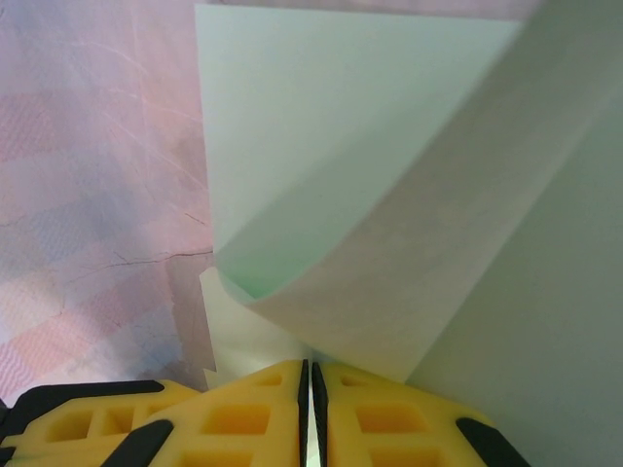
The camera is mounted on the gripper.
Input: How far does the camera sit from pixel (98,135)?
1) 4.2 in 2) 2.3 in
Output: 1) 4.2 in
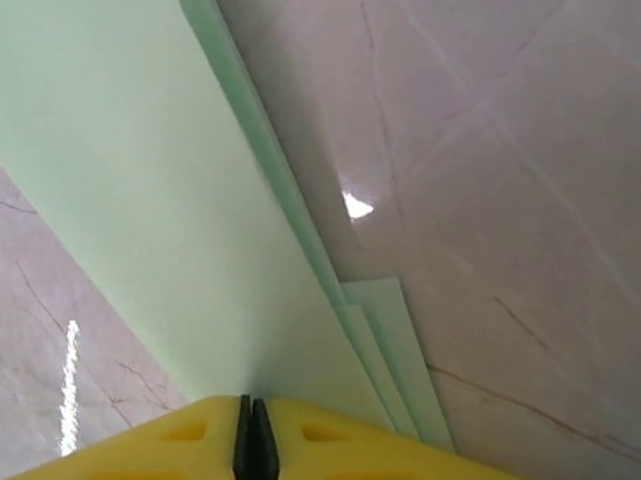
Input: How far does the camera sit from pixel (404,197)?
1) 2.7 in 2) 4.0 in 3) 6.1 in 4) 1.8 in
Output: 1) 2.7 in
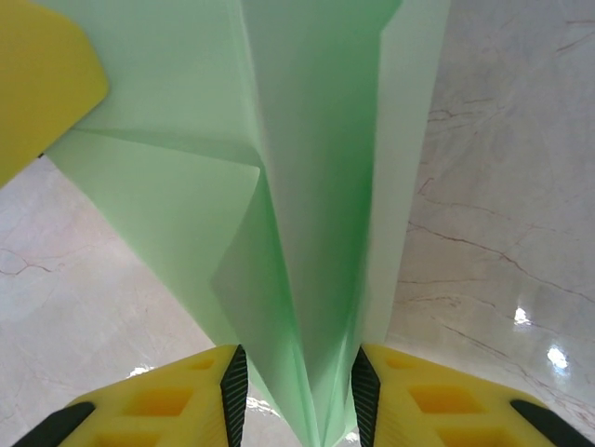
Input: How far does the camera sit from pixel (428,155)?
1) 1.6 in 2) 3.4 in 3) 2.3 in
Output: 2) 3.4 in
